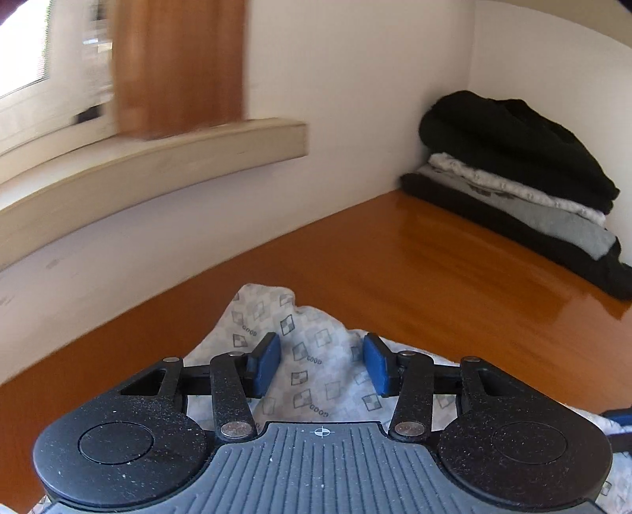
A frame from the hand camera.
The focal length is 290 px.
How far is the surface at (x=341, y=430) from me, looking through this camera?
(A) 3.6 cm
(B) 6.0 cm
B

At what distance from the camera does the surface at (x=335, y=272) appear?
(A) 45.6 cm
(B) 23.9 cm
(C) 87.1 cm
B

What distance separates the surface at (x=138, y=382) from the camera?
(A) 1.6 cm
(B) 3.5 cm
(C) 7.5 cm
C

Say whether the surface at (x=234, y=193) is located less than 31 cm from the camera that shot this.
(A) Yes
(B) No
A

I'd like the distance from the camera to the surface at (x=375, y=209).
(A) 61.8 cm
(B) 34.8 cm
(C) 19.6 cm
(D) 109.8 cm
B

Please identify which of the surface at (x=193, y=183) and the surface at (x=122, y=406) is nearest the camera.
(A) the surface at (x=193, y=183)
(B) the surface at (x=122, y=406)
B

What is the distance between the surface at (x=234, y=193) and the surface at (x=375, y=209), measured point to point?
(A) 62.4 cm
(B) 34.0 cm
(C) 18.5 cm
C

